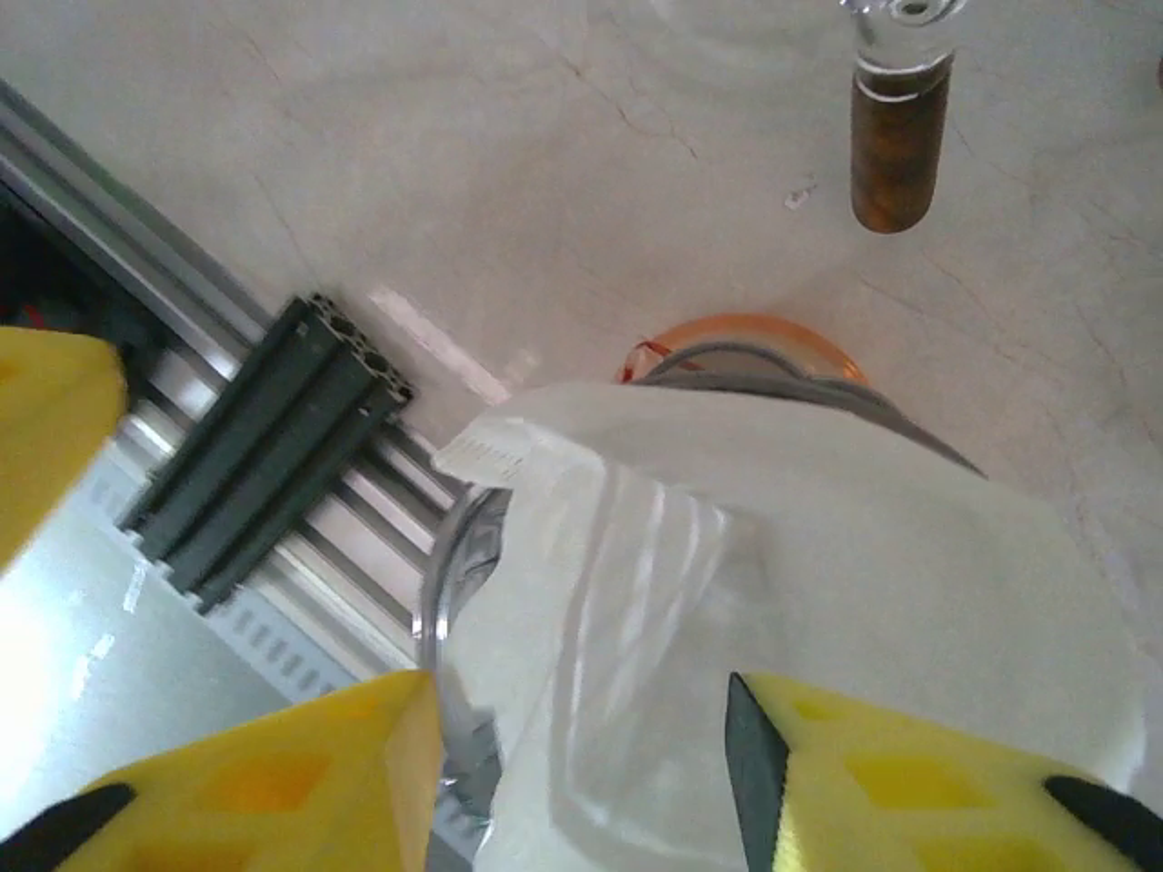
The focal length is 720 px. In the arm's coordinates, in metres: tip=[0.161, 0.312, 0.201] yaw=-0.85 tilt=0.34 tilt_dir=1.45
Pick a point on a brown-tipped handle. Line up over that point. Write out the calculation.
Brown-tipped handle: at (898, 128)
Where the gripper would land: (695, 431)
Gap right in the picture ≈ 0.051 m
Gap up in the picture ≈ 0.088 m
Picture right, in the arm's axes = (cos(yaw), sin(yaw)) = (cos(-0.85), sin(-0.85)) = (0.660, -0.751)
Picture up, in the arm's axes = (-sin(yaw), cos(yaw)) = (0.751, 0.660)
Move = gap right × picture right + gap up × picture up = 0.051 × (0.660, -0.751) + 0.088 × (0.751, 0.660) = (0.100, 0.020) m
Target = tip + move = (0.161, 0.312) + (0.100, 0.020) = (0.261, 0.332) m
Length of the move = √(0.100² + 0.020²) = 0.102 m
Lined up to begin with (within 0.02 m)? 0.102 ≥ 0.02, so no
